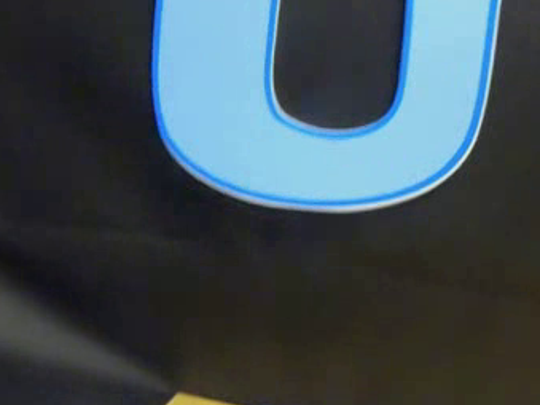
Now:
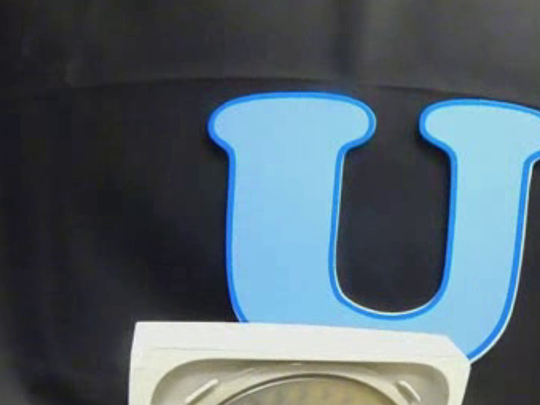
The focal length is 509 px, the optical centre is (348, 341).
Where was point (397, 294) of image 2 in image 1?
[343, 110]
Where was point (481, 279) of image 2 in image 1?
[443, 94]
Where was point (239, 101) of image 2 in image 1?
out of view
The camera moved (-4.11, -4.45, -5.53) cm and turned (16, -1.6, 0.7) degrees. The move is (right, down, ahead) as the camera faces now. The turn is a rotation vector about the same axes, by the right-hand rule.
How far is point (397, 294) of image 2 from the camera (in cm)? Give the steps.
Same point in image 1: (343, 110)
Lens distortion: too large to triangulate
Depth: about 48.2 cm
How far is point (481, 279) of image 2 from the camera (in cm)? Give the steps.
Same point in image 1: (443, 94)
Lens distortion: too large to triangulate
Depth: about 46.2 cm
